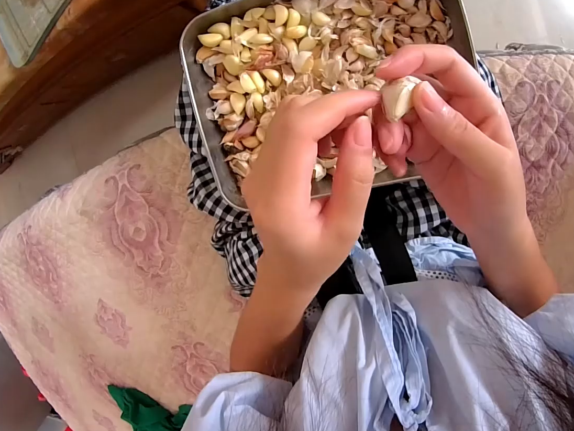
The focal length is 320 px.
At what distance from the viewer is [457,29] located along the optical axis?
0.233 m

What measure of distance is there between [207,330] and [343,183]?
0.464m

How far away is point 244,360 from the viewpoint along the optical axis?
28.7 centimetres

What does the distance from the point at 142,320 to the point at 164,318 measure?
54 millimetres

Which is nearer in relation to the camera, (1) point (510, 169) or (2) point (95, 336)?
(1) point (510, 169)

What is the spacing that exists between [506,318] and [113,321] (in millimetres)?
638

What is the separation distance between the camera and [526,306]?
0.227 m

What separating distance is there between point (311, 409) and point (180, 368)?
468 mm

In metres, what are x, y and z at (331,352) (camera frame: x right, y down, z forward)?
(0.030, 0.095, 0.209)

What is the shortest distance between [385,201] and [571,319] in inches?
8.61

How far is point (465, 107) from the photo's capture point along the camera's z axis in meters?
0.139

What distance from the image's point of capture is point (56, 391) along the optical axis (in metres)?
0.701

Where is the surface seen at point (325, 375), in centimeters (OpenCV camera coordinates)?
(2.4, 10.6, 19.5)

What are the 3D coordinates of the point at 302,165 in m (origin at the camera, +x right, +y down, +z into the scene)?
(0.006, -0.020, 0.126)

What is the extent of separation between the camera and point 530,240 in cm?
16.3

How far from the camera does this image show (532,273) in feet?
0.623

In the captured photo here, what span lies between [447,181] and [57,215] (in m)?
0.603

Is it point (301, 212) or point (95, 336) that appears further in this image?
point (95, 336)

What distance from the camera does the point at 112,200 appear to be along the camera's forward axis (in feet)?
1.509

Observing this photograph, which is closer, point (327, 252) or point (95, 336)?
point (327, 252)

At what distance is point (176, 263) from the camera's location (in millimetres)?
488
